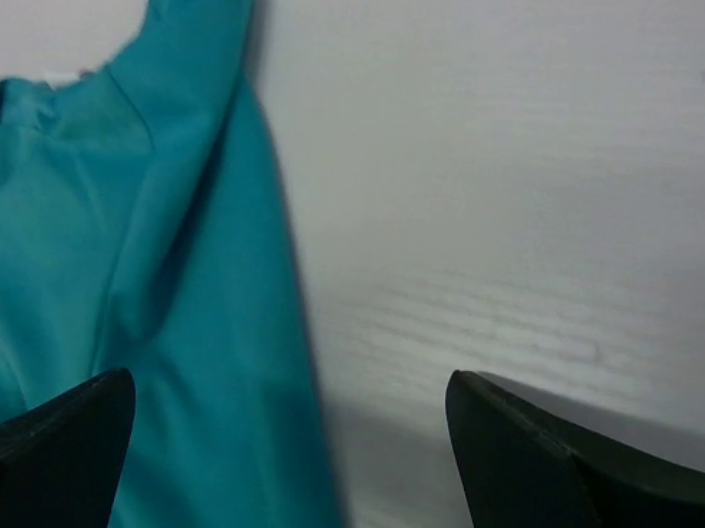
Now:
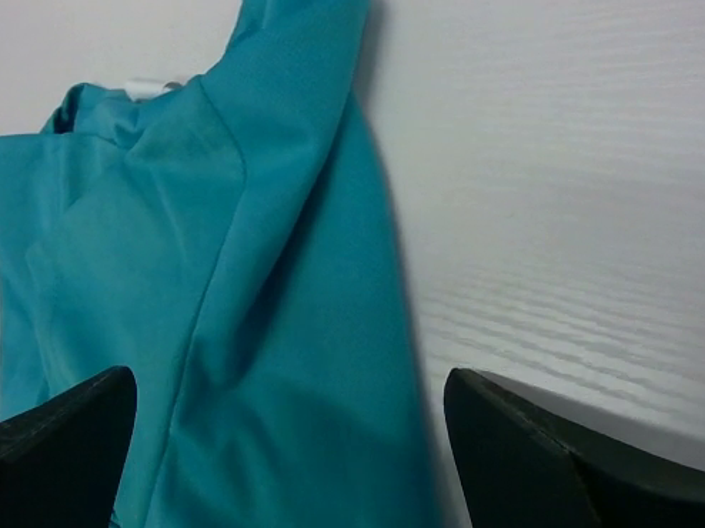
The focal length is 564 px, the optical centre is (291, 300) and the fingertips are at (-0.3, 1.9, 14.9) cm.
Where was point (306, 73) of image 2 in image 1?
[195, 55]
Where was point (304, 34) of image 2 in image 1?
[193, 21]
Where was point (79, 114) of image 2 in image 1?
[5, 107]
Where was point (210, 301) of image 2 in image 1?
[124, 260]
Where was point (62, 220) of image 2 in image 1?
out of view
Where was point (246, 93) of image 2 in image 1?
[149, 76]
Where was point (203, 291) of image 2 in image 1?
[118, 252]
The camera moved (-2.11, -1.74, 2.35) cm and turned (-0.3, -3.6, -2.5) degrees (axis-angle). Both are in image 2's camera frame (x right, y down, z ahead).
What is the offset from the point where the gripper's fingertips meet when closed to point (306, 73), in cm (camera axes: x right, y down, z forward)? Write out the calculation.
Match in image 1: (195, 55)
Lens distortion: small
Corrected for the turn = (195, 55) rotated by (0.3, 3.6, 2.5) degrees = (242, 50)
Shift in x = 242 − 306 = -64 px
Pixels from centre = 242 − 291 = -49 px
Depth = (focal length × move right − pixels from centre × move ahead) ÷ shift = (564 × (-2.11) − (-49) × 2.35) ÷ (-64) = (-1190.04 − (-115.15)) ÷ (-64) = -1074.89 ÷ (-64) = 16.8 cm
Right of the camera = (x − centre x) × depth ÷ focal length = (306 − 291) × 16.8 ÷ 564 = 0.4 cm
Down from the camera = (y − centre y) × depth ÷ focal length = (73 − 300) × 16.8 ÷ 564 = -6.8 cm
Offset = (right, down, depth) − fingertips = (0.4, -6.8, 16.8) − (-0.3, 1.9, 14.9) = (0.7, -8.7, 1.9) cm
If I closed now, would that point be between the fingertips? no
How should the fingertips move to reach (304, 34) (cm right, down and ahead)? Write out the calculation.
Match in image 1: (193, 21)
Lens distortion: small
Corrected for the turn = (193, 21) rotated by (0.3, 3.6, 2.5) degrees = (241, 16)
Shift in x = 241 − 304 = -63 px
Pixels from centre = 241 − 291 = -50 px
Depth = (focal length × move right − pixels from centre × move ahead) ÷ shift = (564 × (-2.11) − (-50) × 2.35) ÷ (-63) = (-1190.04 − (-117.5)) ÷ (-63) = -1072.54 ÷ (-63) = 17.0 cm
Right of the camera = (x − centre x) × depth ÷ focal length = (304 − 291) × 17.0 ÷ 564 = 0.4 cm
Down from the camera = (y − centre y) × depth ÷ focal length = (34 − 300) × 17.0 ÷ 564 = -8.0 cm
Offset = (right, down, depth) − fingertips = (0.4, -8.0, 17.0) − (-0.3, 1.9, 14.9) = (0.7, -9.9, 2.1) cm
If I closed now, would that point be between the fingertips? no
